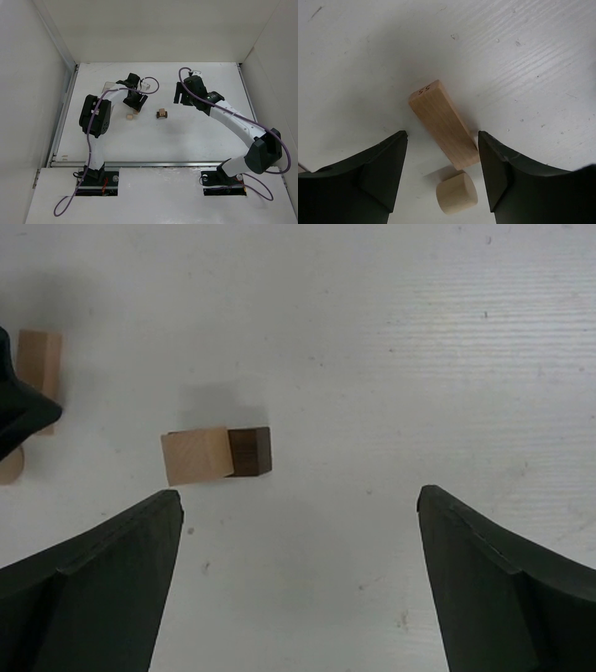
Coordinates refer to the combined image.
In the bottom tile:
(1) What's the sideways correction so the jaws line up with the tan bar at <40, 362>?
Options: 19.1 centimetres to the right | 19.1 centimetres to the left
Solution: 19.1 centimetres to the left
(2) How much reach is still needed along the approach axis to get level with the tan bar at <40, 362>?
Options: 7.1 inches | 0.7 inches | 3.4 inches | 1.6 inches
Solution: 7.1 inches
